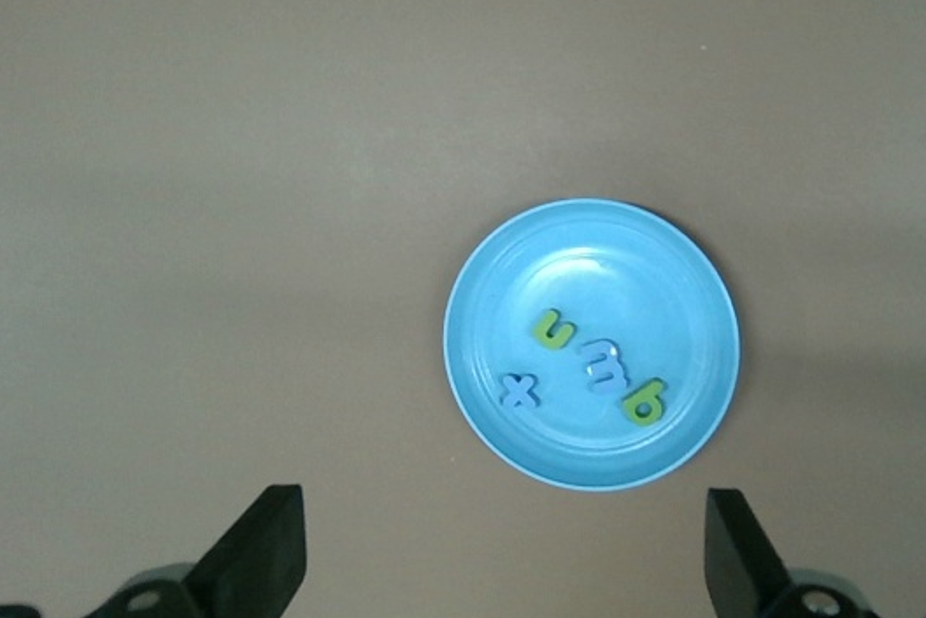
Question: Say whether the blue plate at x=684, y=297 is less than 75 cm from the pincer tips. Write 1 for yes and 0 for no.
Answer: 1

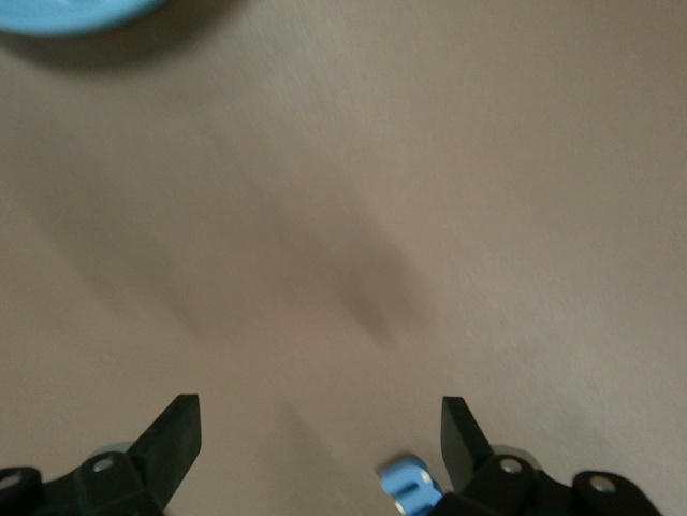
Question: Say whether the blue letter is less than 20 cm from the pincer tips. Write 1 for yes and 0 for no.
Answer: 1

